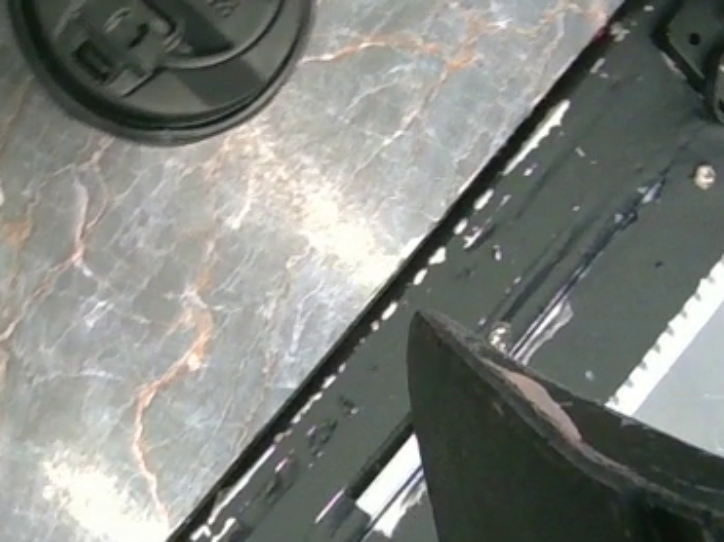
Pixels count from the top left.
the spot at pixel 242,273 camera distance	14.2in.
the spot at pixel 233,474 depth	14.6in.
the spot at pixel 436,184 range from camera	15.3in.
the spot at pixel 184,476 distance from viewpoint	14.1in.
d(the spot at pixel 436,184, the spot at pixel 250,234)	3.5in.
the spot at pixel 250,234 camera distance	14.2in.
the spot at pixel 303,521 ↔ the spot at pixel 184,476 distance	2.3in.
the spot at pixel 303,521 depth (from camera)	14.9in.
